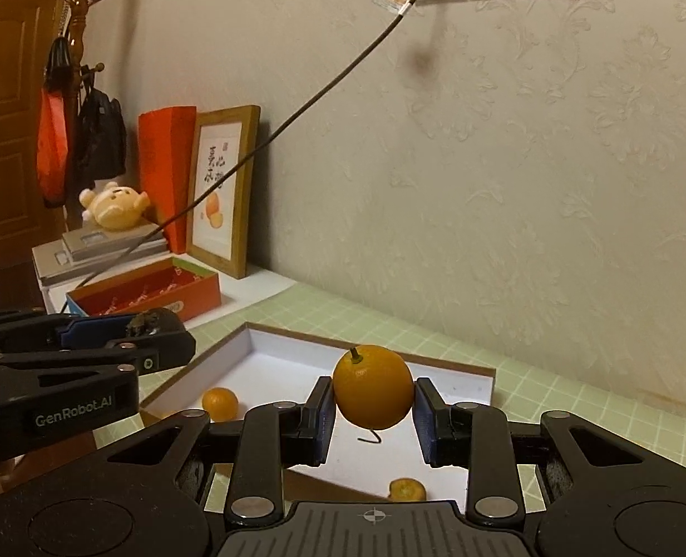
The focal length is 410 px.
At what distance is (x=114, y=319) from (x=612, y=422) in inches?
19.31

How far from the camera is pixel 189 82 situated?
97.4cm

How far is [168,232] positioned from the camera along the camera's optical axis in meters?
0.996

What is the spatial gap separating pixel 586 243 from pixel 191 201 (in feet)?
2.787

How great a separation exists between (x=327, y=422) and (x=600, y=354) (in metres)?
0.487

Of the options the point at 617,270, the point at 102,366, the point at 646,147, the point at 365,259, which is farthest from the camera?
the point at 365,259

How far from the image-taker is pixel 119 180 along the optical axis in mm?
1345

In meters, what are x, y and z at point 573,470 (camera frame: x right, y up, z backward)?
(0.041, -0.035, -0.061)

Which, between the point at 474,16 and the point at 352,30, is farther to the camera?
the point at 352,30

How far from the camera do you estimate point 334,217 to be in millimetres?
728

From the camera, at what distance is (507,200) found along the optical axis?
0.505m

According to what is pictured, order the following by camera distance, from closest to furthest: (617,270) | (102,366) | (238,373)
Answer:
(102,366) < (617,270) < (238,373)

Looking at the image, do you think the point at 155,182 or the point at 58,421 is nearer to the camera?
the point at 58,421

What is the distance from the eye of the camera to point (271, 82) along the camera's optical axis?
0.753m

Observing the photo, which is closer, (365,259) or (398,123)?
(398,123)

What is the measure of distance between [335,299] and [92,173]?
1.065 m

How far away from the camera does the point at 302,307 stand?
0.683 m

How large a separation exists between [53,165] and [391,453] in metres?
1.265

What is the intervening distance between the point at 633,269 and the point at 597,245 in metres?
0.055

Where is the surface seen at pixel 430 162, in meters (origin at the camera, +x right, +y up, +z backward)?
(0.123, 0.166, -0.568)

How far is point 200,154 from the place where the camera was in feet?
2.989

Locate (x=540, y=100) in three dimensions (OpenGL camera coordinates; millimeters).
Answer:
(237, 220, -434)

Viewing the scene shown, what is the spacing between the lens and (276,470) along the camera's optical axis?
0.228ft
